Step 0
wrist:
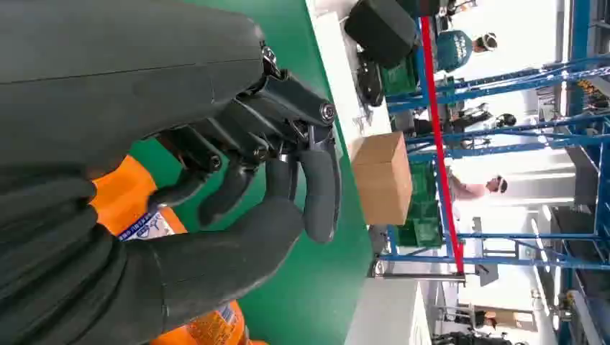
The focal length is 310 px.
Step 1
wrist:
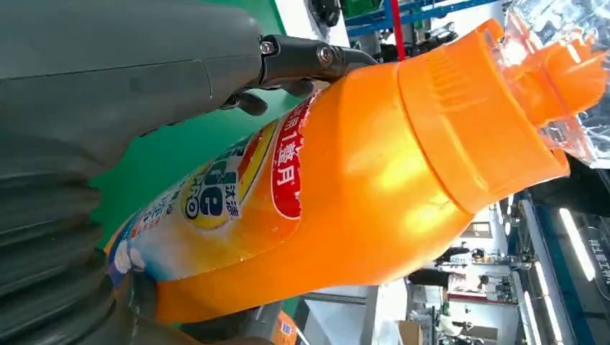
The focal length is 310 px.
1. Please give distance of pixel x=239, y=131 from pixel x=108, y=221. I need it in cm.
Around 29.0 centimeters.
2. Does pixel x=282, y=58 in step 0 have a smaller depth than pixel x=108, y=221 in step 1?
No.
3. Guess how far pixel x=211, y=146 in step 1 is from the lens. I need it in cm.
Around 51.1 centimeters.
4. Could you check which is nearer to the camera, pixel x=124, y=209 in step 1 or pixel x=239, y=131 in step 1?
Pixel x=124, y=209 in step 1.
